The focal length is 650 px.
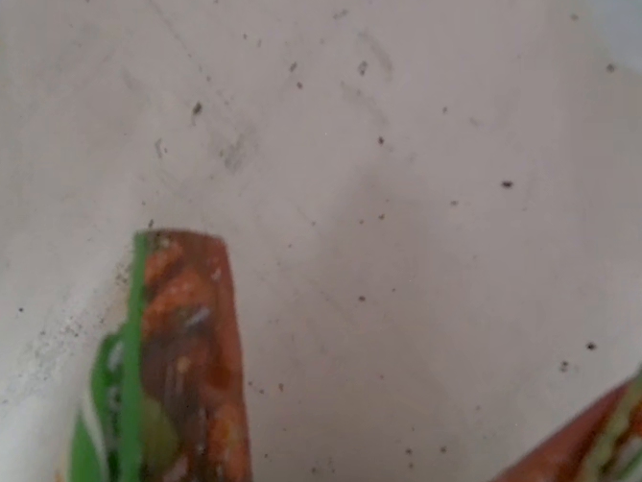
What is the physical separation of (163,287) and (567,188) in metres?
0.08

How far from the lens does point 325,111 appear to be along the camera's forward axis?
14.0 centimetres

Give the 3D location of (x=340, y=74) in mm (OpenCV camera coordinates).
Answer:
(3, -31, 139)

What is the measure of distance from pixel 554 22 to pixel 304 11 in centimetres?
4.9

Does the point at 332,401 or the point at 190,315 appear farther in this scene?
the point at 332,401

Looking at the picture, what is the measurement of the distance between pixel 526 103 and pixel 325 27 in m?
0.04

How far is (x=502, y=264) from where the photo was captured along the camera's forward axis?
5.17 inches

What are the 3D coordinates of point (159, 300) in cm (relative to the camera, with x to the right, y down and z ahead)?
(-2.0, 0.7, 7.9)

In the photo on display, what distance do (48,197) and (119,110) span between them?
0.03 meters

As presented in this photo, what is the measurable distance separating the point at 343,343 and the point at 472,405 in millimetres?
29

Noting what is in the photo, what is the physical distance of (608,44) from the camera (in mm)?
128

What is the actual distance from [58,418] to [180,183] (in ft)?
0.21

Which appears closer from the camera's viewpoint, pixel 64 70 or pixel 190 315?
pixel 190 315

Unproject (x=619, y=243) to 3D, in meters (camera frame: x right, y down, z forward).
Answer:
(0.056, 0.001, 0.126)

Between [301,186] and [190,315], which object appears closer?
[190,315]

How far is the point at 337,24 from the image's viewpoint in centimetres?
14.0

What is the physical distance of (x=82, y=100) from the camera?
0.503 ft

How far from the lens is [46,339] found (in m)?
0.15

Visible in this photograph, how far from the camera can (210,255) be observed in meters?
0.08

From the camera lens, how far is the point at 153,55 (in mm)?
149

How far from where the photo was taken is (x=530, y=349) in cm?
13.0
